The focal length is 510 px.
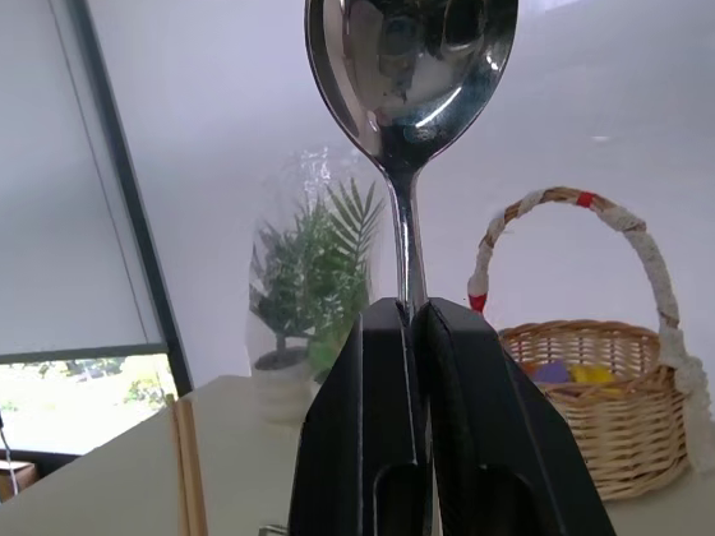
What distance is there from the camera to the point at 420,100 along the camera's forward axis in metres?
0.115

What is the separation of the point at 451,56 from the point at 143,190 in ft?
3.432

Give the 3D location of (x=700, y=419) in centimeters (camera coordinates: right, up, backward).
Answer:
(30.0, -13.3, -44.8)

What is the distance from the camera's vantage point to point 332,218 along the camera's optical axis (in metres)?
0.603

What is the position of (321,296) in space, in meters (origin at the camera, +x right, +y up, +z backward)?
(-0.043, -0.034, -0.593)

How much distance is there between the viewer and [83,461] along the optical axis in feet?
2.169

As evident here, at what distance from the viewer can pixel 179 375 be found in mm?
1147

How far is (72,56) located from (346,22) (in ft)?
3.808

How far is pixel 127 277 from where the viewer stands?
1.131m

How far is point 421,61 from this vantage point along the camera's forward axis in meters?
0.114

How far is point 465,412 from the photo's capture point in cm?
6.4

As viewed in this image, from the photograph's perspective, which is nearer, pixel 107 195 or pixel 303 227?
pixel 303 227

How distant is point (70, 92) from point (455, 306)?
3.932 ft

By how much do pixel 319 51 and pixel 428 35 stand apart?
0.024 metres

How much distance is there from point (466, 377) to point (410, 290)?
0.119 feet

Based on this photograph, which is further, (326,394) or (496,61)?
(496,61)

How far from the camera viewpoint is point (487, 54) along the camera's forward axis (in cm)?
11.5

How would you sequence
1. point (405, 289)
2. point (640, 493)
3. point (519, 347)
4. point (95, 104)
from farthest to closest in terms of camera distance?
point (95, 104), point (519, 347), point (640, 493), point (405, 289)

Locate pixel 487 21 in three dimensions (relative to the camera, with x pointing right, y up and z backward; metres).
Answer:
(0.029, 0.054, -0.113)

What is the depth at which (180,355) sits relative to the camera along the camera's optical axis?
113.8cm

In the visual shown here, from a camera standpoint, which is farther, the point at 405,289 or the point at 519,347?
the point at 519,347

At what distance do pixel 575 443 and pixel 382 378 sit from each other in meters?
0.025

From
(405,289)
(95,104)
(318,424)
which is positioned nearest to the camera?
(318,424)
